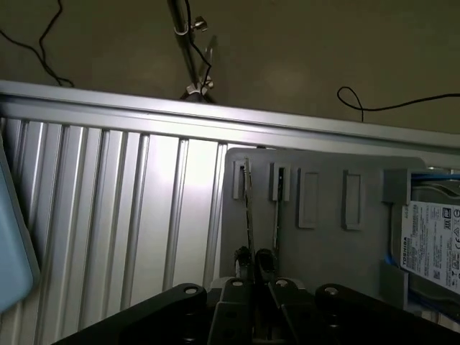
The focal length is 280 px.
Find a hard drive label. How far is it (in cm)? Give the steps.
Location: (430, 231)
Opposite edges: (430, 203), (430, 279)
Size in pixels = 279 − 203 = 76 px
Real size ≈ 6.0 cm
Depth = focal length × real size / size in pixels = 280 × 6.0 / 76 = 22.1 cm
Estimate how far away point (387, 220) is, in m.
0.28
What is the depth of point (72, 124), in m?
0.28
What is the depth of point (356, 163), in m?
0.28
